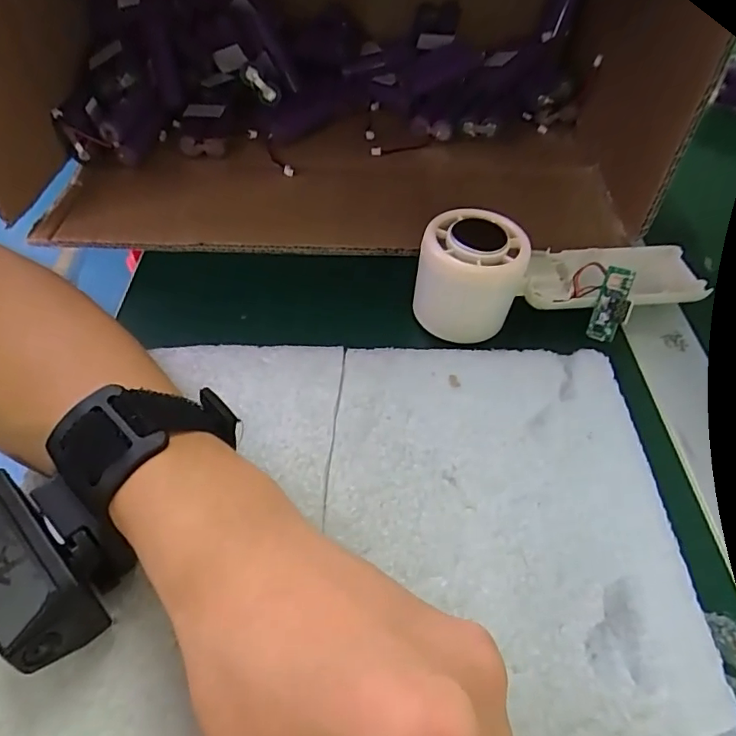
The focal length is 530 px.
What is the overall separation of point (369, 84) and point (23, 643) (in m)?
0.461

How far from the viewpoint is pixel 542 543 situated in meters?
0.218

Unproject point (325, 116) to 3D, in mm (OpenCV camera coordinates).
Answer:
(-36, -213, 446)

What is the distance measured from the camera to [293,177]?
15.67 inches

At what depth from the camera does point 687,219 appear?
0.568 m

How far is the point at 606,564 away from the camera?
0.212m

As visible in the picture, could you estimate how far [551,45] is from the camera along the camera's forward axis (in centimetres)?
43.4

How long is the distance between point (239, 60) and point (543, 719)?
0.499m

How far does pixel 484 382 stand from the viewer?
0.271 meters

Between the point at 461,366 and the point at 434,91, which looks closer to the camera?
the point at 461,366

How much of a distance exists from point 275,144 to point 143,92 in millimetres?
114

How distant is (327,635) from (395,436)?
124 millimetres

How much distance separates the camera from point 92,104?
39.4 centimetres

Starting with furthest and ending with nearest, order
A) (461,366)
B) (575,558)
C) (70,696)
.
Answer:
(461,366) > (575,558) > (70,696)

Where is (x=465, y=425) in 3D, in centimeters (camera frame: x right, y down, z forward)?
(4.7, 2.8, 25.4)

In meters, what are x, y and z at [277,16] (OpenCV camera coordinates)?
(-0.083, -0.322, 0.483)

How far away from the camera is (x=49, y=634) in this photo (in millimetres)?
167

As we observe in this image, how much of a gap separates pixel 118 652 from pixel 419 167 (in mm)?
382

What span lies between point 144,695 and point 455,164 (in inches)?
15.88

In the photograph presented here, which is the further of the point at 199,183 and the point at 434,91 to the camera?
the point at 434,91

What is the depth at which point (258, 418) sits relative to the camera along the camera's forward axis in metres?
0.251

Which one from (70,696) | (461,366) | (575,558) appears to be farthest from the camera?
(461,366)
